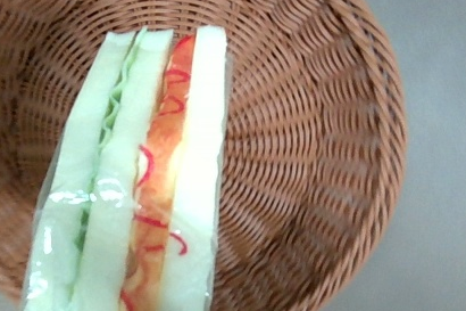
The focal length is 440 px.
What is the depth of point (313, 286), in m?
0.30
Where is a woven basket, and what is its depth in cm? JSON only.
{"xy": [316, 146], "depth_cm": 30.9}
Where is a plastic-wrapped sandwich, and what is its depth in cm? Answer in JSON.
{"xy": [122, 266], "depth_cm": 11.8}
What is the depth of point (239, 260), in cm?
33.7
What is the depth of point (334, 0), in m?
0.24
